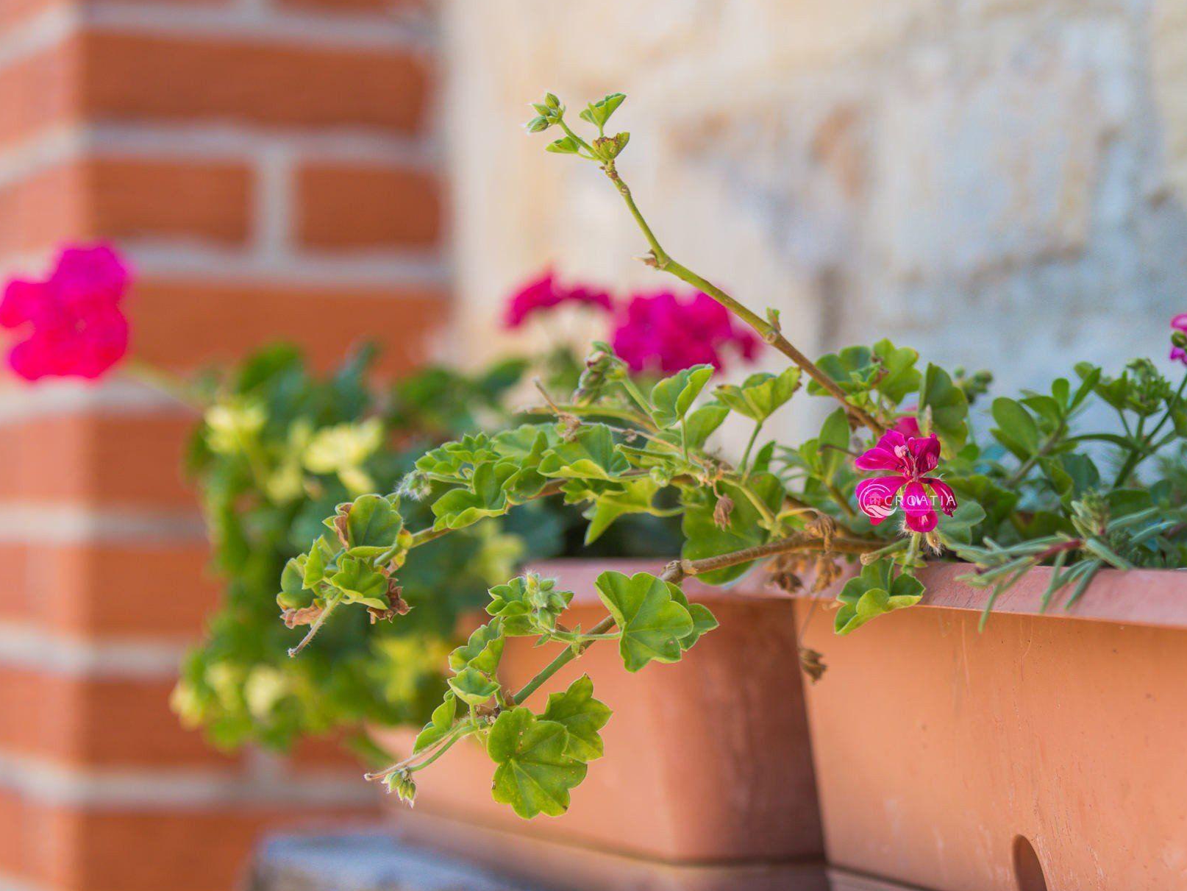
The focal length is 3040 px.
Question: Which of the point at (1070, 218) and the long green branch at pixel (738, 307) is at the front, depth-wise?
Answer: The long green branch at pixel (738, 307)

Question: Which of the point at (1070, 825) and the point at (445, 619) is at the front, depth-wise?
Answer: The point at (1070, 825)

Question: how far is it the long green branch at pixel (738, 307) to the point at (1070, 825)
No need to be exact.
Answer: 25 cm

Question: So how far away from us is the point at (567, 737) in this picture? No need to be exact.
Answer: 121 cm

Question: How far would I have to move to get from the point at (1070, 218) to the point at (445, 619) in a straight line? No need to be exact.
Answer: 41 cm

